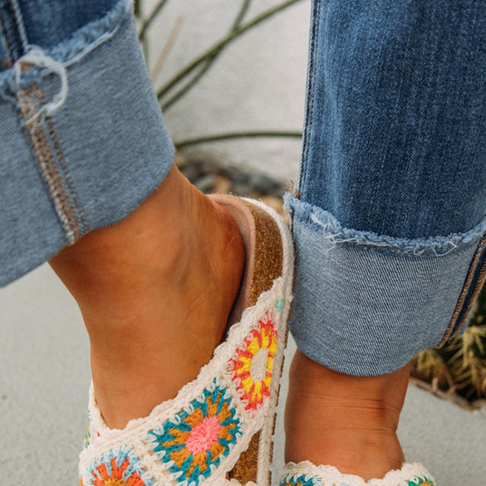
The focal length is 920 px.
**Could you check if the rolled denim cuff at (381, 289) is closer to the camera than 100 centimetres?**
yes

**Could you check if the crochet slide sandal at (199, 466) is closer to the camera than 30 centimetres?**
no

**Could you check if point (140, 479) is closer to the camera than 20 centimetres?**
no

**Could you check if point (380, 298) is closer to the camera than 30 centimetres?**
no

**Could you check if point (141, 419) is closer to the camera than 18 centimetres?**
no

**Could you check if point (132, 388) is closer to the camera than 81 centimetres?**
yes

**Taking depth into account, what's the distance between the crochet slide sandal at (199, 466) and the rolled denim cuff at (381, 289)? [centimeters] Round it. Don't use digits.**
thirteen centimetres

